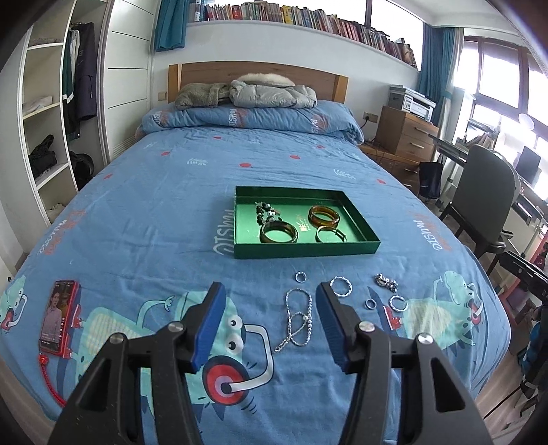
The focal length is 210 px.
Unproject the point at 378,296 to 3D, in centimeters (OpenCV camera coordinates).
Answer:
(19.5, 11.9, 33.1)

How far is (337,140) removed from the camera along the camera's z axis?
1.31 metres

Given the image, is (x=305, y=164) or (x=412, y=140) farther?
(x=412, y=140)

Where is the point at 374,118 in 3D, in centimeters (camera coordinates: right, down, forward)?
(103.7, -113.1, 171.5)

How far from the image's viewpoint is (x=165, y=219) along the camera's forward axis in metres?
0.43

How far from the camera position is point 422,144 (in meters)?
1.48

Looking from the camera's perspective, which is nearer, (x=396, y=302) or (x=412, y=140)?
(x=396, y=302)

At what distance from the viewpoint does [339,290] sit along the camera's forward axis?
13.24 inches

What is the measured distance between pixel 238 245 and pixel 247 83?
1351 millimetres

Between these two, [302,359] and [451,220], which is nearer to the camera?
[302,359]

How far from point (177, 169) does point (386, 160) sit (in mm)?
1682

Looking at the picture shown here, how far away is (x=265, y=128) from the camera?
4.076 feet

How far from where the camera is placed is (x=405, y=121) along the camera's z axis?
136.0cm

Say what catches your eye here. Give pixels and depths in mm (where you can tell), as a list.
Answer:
- headboard [214,73]: 1347 mm
- thin gold bangle [331,234]
- silver necklace [299,320]
- red-cased phone [57,317]
- amber bangle [324,215]
- green tray [305,249]: 378 mm

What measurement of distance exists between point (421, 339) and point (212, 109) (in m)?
1.44

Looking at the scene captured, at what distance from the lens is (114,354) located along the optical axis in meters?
0.05

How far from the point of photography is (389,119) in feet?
5.14

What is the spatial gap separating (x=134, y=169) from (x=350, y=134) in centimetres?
137.9
